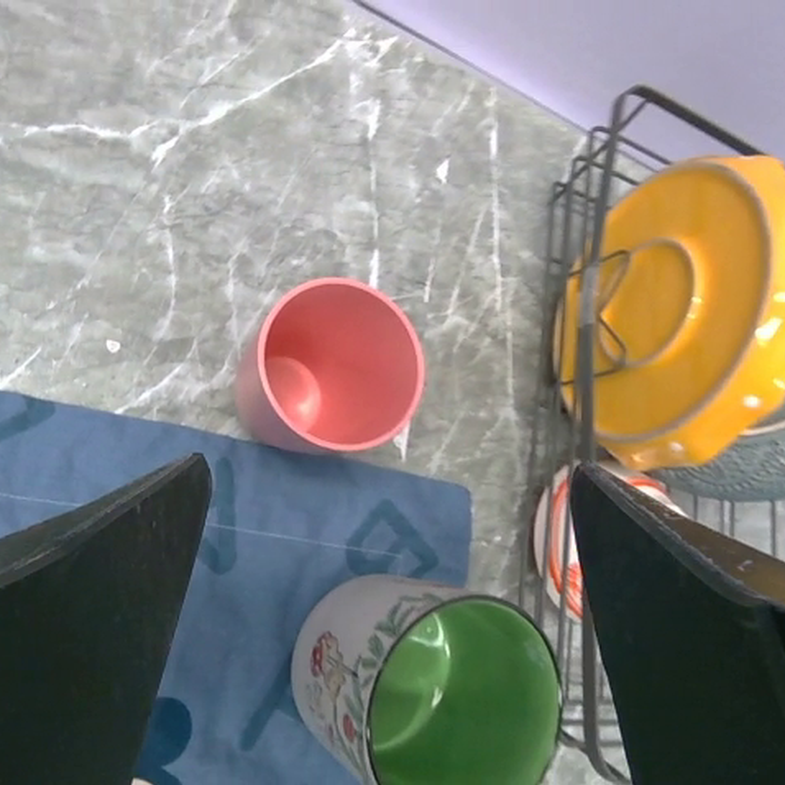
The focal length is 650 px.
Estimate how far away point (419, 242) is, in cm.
44.1
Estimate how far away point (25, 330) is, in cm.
32.2
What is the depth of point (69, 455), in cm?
31.9
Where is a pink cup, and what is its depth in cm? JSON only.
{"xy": [329, 376], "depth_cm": 37.0}
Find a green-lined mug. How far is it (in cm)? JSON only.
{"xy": [427, 682], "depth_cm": 37.8}
